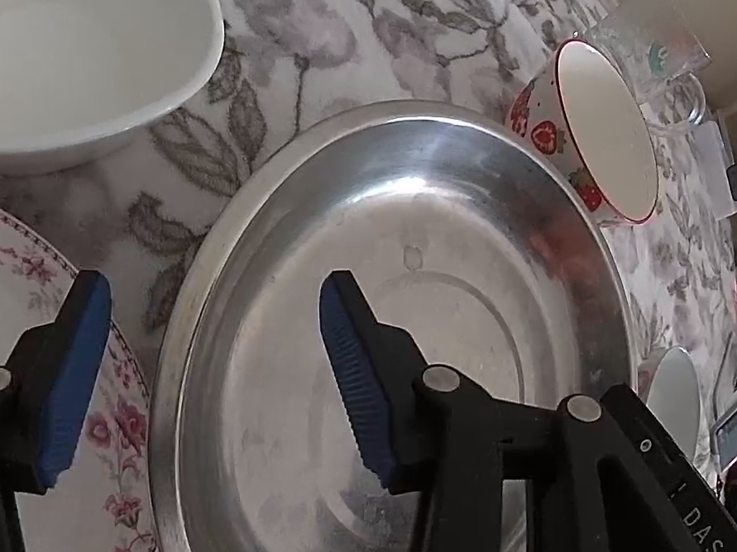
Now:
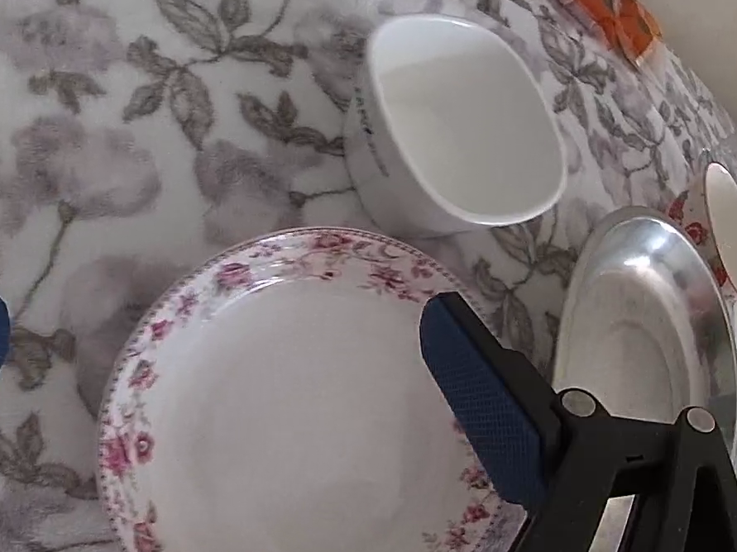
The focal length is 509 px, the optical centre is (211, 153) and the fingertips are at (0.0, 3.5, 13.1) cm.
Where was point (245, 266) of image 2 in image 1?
out of view
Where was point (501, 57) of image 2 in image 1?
out of view
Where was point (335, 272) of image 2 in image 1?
out of view
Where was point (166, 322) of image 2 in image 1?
out of view
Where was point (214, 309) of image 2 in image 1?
out of view
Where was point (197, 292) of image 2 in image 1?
out of view
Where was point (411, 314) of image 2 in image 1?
[5, 279]
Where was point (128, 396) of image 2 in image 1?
out of view
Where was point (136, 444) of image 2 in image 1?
out of view
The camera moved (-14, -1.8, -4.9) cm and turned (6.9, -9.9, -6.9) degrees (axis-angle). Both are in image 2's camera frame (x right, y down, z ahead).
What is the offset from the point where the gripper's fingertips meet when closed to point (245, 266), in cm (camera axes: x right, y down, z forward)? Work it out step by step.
Match in image 1: out of view, so can't triangulate
Depth ≈ 19.8 cm
Right of the camera = (x − centre x) × depth / focal length = (245 − 211) × 19.8 / 509 = 1.3 cm
Down from the camera = (y − centre y) × depth / focal length = (266 − 153) × 19.8 / 509 = 4.4 cm
Offset = (right, down, depth) − fingertips = (1.3, 4.4, 19.8) − (0.0, 3.5, 13.1) = (1.3, 0.9, 6.7) cm
Between the fingers? no
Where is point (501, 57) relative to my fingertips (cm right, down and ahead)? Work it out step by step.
Match in image 1: out of view, so can't triangulate
Depth ≈ 23.6 cm
Right of the camera ≈ 15.5 cm
Down from the camera ≈ -5.2 cm
Offset = (right, down, depth) − fingertips = (15.5, -5.2, 23.6) − (0.0, 3.5, 13.1) = (15.5, -8.7, 10.5) cm
Between the fingers? no
